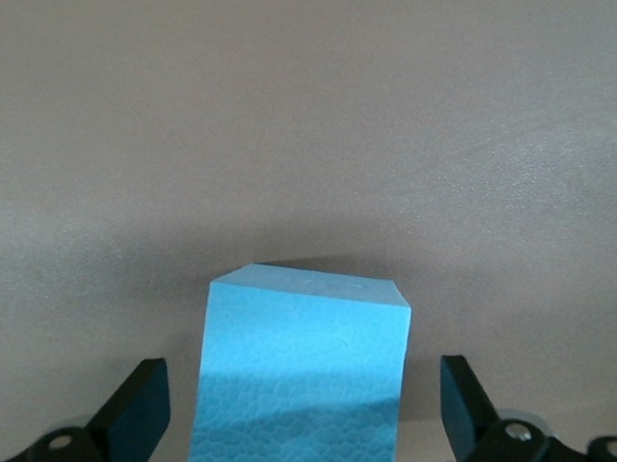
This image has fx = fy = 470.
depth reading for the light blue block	13.5 centimeters
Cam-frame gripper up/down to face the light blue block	Up
